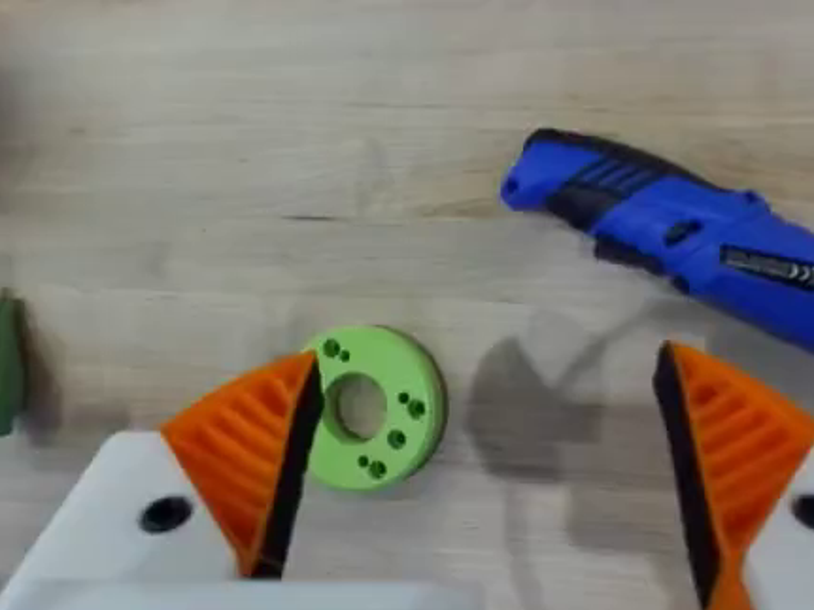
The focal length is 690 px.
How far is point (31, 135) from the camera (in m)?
0.46
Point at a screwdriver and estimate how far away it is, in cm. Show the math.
Location: (718, 248)
Edge pixels: (716, 305), (764, 201)
Size in the image = √((764 - 716)² + (305 - 201)²) = 115 px
Physical size ≈ 5.1 cm
Distance = focal length × physical size / size in the image = 690 × 5.1 / 115 = 30.6 cm
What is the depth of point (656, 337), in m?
0.35
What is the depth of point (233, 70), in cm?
42.1
